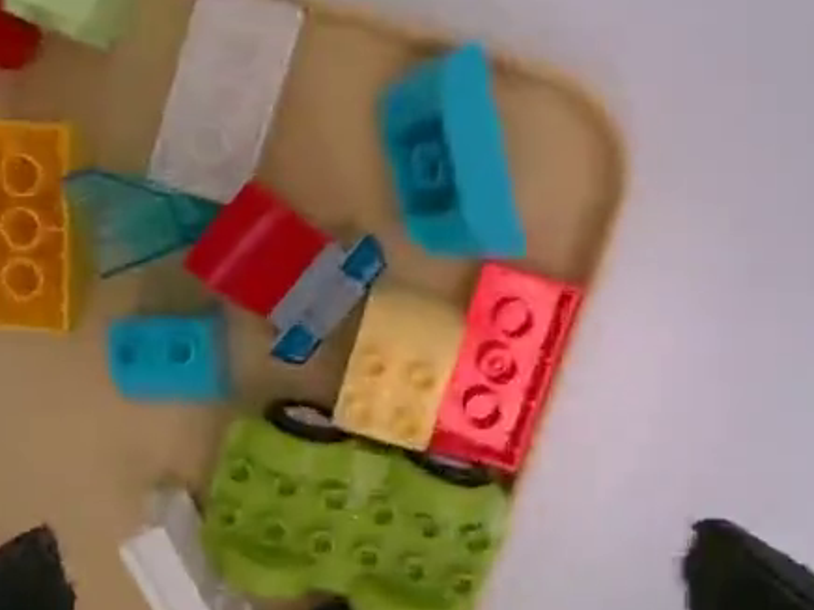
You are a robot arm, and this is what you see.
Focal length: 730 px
Prompt: Using the usual image convention with the origin at the top-left corner, which has a smaller row index: the white block at (224, 90) or the pale yellow block at (400, 370)?
Response: the white block

Prompt: If the camera were centred on the red block at (506, 366) and should pan to centre the orange block at (19, 228), which pan direction would be an error, left or right?
Response: right

Prompt: If one arm comes in from the left edge of the photo and another from the right, which arm is nearer to the white block at (224, 90), left or right?
Response: left

Prompt: Working right-to-left across the frame, which of the white block at (224, 90) and the red block at (506, 366) gets handled last, the red block at (506, 366) or the white block at (224, 90)?
Response: the white block

